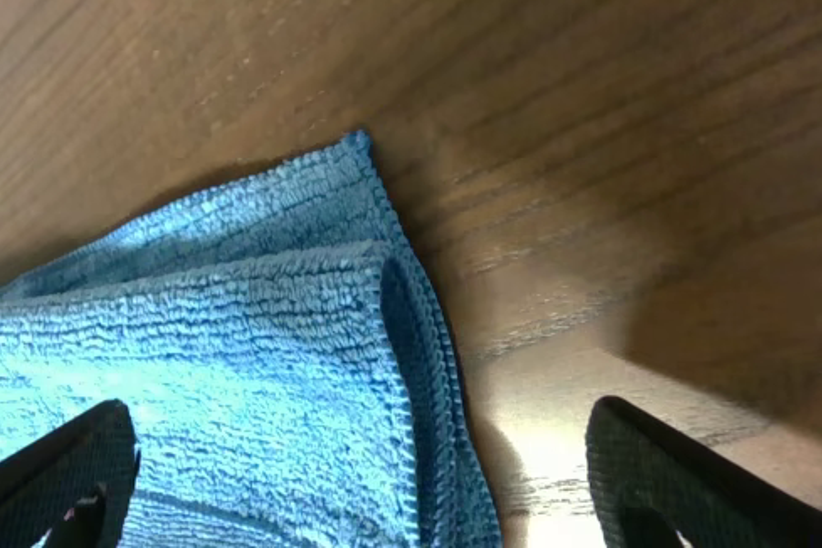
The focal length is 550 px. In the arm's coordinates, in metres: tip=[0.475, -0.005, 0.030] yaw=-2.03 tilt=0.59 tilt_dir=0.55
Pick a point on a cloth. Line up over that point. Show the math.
Cloth: pixel (242, 315)
Where the gripper would land: (391, 408)
Gap right in the picture ~ -0.033 m
Gap up in the picture ~ 0.016 m
Picture right, in the arm's axes = (cos(yaw), sin(yaw)) = (cos(-2.03), sin(-2.03)) = (-0.443, -0.896)
Picture up, in the arm's axes = (-sin(yaw), cos(yaw)) = (0.896, -0.443)
Move = gap right * picture right + gap up * picture up = -0.033 * (-0.443, -0.896) + 0.016 * (0.896, -0.443) = (0.029, 0.022) m
Target = tip + move = (0.475, -0.005) + (0.029, 0.022) = (0.504, 0.017) m
Distance to move = sqrt(0.029**2 + 0.022**2) = 0.036 m
Lined up already (within 0.02 m)? 0.036 >= 0.02, so no
